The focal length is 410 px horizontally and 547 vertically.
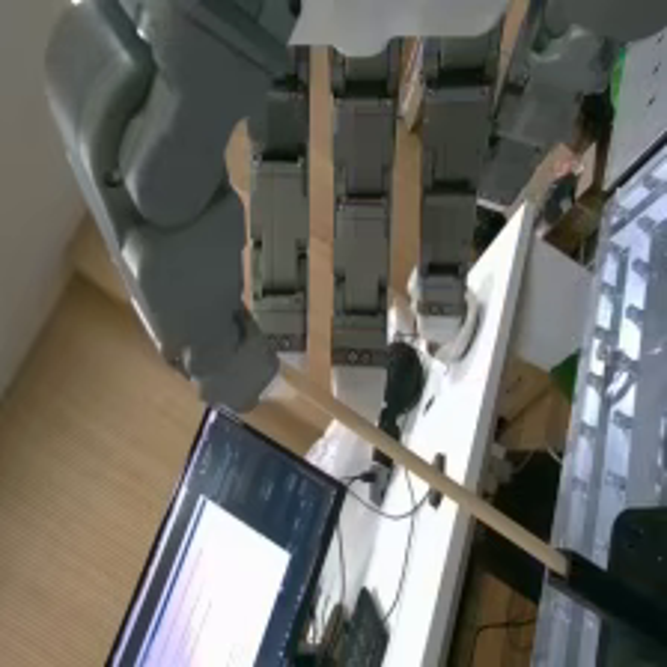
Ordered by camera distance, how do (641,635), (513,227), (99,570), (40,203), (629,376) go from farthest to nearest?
(99,570) > (40,203) > (513,227) > (629,376) > (641,635)

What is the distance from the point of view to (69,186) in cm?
213.6

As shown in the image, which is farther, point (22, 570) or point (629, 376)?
point (22, 570)

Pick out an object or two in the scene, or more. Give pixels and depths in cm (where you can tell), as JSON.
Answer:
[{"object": "light wooden chopstick", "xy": [433, 471]}, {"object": "monitor", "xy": [224, 552], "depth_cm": 80.9}]

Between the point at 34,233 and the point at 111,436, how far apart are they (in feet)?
2.980

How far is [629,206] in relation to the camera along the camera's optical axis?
10.86 inches

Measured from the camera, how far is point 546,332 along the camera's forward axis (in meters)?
0.630

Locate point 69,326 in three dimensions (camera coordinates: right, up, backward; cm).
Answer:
(-160.9, 2.7, -243.1)

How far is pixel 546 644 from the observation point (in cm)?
21.2

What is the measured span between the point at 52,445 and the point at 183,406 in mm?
717

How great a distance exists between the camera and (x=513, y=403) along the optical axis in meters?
1.956

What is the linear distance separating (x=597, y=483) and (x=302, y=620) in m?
0.694

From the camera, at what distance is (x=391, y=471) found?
0.865 meters

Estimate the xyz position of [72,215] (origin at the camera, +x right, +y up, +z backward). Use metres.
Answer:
(-1.483, 0.491, -2.265)

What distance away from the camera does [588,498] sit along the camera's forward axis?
21.9 centimetres

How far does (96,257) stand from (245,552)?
2061 millimetres

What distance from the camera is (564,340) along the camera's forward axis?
0.634 m
